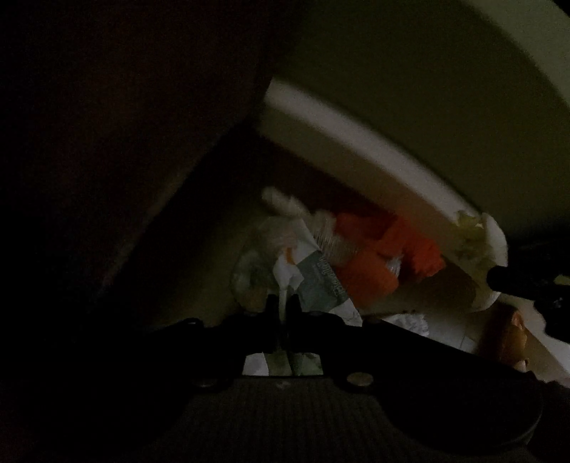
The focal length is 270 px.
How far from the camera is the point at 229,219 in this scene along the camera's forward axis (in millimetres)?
390

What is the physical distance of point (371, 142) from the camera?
0.34 m

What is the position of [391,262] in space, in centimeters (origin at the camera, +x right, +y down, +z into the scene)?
(15.4, 3.5, 36.8)

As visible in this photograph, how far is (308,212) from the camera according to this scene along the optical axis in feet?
1.31

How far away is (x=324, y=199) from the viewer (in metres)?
0.41

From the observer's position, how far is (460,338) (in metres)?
0.39

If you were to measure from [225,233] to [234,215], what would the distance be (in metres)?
0.03

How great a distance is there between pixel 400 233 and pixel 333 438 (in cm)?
38.6

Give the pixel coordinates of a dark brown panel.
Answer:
(125, 125)

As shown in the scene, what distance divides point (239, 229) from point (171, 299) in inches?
5.61

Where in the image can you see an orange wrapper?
(371, 264)

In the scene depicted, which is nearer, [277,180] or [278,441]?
[278,441]

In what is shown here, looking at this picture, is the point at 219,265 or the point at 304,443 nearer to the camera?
the point at 304,443

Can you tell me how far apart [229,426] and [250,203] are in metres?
0.37

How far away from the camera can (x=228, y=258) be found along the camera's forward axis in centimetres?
37.3

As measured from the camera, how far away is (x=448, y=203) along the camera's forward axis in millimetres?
336

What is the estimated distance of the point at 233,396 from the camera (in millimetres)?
53

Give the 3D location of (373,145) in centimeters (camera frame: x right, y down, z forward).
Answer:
(12.0, -12.6, 33.4)
